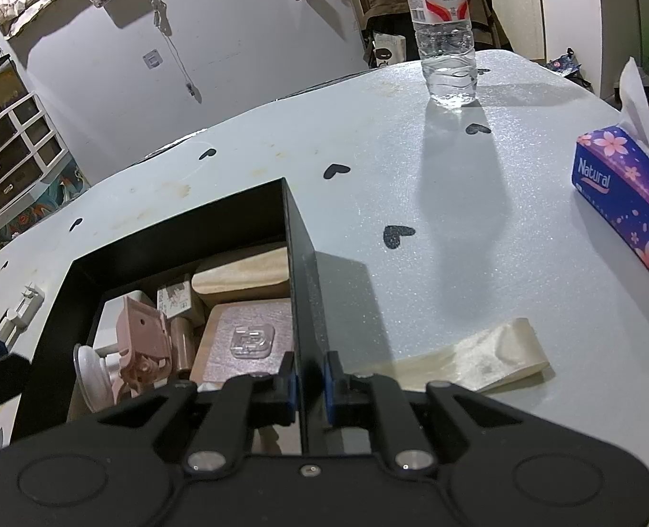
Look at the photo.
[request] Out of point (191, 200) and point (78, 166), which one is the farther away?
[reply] point (78, 166)
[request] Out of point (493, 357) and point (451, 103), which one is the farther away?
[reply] point (451, 103)
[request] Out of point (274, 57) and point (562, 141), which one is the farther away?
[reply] point (274, 57)
